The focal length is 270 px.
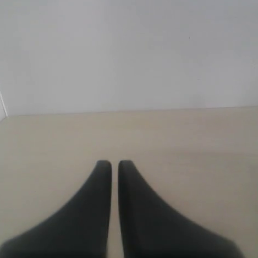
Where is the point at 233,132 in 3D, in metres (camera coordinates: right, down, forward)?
(0.204, 0.007, 0.543)

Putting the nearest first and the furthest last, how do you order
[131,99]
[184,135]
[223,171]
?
[223,171], [184,135], [131,99]

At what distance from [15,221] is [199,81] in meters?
0.456

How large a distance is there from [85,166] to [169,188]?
0.503 feet

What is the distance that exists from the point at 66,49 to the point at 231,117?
393 millimetres

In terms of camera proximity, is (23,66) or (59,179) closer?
(59,179)

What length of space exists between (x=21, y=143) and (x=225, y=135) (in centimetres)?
41.4

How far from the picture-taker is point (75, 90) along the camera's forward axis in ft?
2.117

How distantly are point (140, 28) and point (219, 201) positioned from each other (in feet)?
1.199

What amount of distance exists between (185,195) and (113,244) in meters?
0.126

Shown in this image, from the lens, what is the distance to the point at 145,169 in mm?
461

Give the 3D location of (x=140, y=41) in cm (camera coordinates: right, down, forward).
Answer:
(2.5, -18.6, 57.2)

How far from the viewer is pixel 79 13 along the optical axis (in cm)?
55.0

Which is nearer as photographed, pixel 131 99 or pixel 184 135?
pixel 184 135

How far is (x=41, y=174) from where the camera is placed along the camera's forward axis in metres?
0.467

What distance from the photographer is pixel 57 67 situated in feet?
2.022

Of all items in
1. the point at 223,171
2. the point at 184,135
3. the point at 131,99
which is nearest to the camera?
the point at 223,171

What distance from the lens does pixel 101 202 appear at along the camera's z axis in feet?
0.260

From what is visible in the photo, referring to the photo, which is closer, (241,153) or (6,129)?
(241,153)

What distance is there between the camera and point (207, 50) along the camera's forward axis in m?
0.573

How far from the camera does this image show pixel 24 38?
23.08 inches

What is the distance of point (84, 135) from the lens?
57.7 cm

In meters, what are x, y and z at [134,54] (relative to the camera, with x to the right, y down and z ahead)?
(0.011, -0.164, 0.587)
